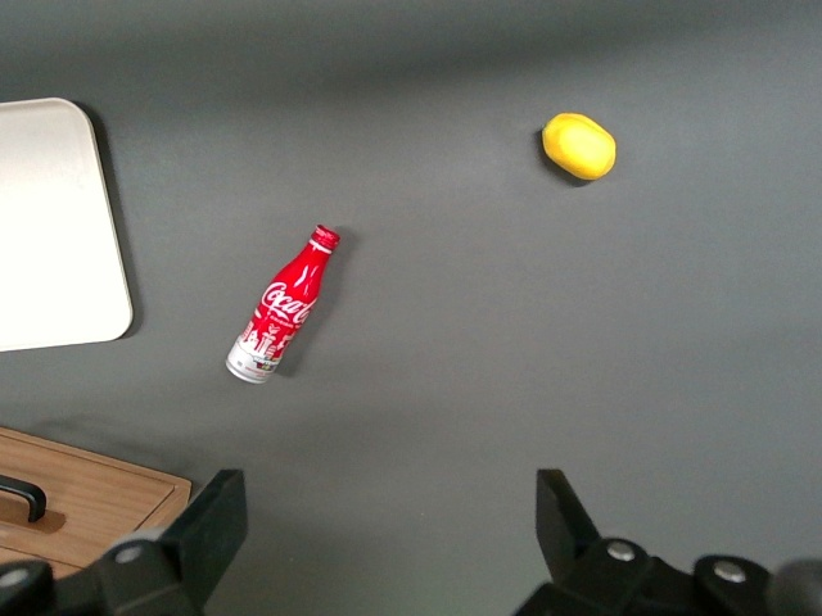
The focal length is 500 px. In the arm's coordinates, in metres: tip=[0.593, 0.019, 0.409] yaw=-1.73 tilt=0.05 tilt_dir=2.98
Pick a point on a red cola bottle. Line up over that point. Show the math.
Red cola bottle: at (283, 306)
Spot straight below the gripper: (410, 291)
Offset right in the picture ≈ -0.136 m
Offset up in the picture ≈ -0.008 m
Picture right, in the arm's axes = (cos(yaw), sin(yaw)) = (cos(-1.73), sin(-1.73)) = (-0.159, -0.987)
Picture up, in the arm's axes = (-sin(yaw), cos(yaw)) = (0.987, -0.159)
Move = offset right × picture right + offset up × picture up = -0.136 × (-0.159, -0.987) + (-0.008) × (0.987, -0.159) = (0.014, 0.136) m
New position = tip + move = (0.593, 0.019) + (0.014, 0.136) = (0.607, 0.155) m
Length of the move = √(0.014² + 0.136²) = 0.137 m
Lined up already (within 0.02 m)? 0.137 ≥ 0.02, so no
